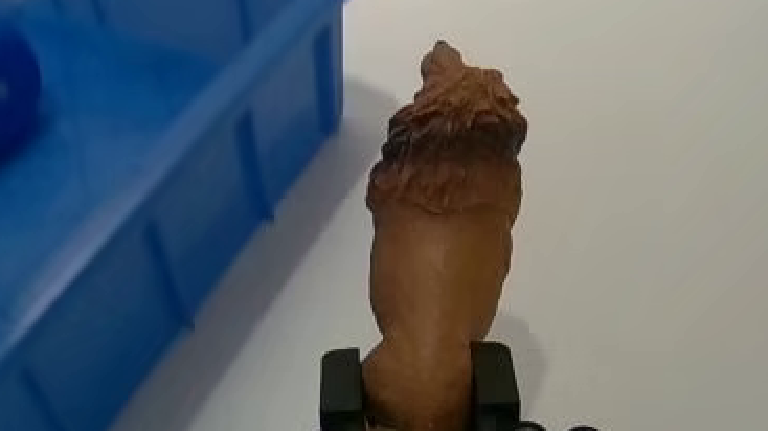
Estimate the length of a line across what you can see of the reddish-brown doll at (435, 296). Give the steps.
Actual size ≈ 2.7 cm
Opposite edges: (369, 285), (496, 307)
Size in pixels = √((496 − 369)² + (307 − 285)²) = 129 px
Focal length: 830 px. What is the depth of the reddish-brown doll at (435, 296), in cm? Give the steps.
Distance = focal length × actual size / size in pixels = 830 × 2.7 / 129 = 17.4 cm
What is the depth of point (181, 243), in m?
0.230
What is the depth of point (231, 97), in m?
0.220
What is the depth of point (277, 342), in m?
0.249
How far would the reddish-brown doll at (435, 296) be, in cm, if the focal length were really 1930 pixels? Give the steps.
Distance = focal length × actual size / size in pixels = 1930 × 2.7 / 129 = 40.4 cm
